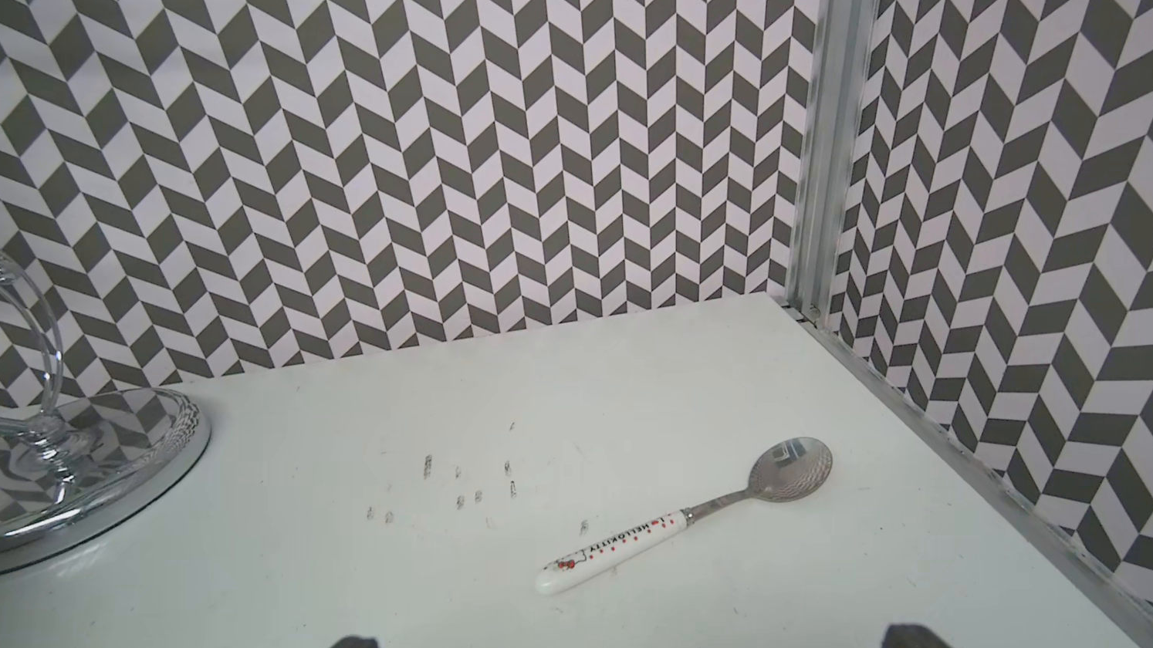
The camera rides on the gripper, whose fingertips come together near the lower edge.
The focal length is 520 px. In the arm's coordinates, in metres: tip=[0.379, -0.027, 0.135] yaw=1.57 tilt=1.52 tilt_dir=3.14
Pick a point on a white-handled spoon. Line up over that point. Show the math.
White-handled spoon: pixel (670, 527)
Spot straight below the gripper: below the image
Error right in the image ≈ 0.036 m
Error up in the image ≈ 0.141 m
Image right, in the arm's axes = (cos(yaw), sin(yaw)) = (cos(1.57), sin(1.57)) = (0.001, 1.000)
Image up, in the arm's axes = (-sin(yaw), cos(yaw)) = (-1.000, 0.001)
Move = error right × image right + error up × image up = 0.036 × (0.001, 1.000) + 0.141 × (-1.000, 0.001) = (-0.141, 0.036) m
Target = tip + move = (0.379, -0.027) + (-0.141, 0.036) = (0.238, 0.009) m
Distance to move = √((-0.141)² + 0.036²) = 0.146 m
Lined up already (within 0.02 m)? 0.146 ≥ 0.02, so no
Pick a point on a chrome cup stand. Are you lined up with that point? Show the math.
Chrome cup stand: pixel (51, 494)
Spot straight below the gripper: below the image
Error right in the image ≈ -0.324 m
Error up in the image ≈ 0.166 m
Image right, in the arm's axes = (cos(yaw), sin(yaw)) = (cos(1.57), sin(1.57)) = (0.001, 1.000)
Image up, in the arm's axes = (-sin(yaw), cos(yaw)) = (-1.000, 0.001)
Move = error right × image right + error up × image up = -0.324 × (0.001, 1.000) + 0.166 × (-1.000, 0.001) = (-0.166, -0.324) m
Target = tip + move = (0.379, -0.027) + (-0.166, -0.324) = (0.213, -0.351) m
Distance to move = √((-0.166)² + (-0.324)²) = 0.364 m
Lined up (within 0.02 m)? 0.364 ≥ 0.02, so no
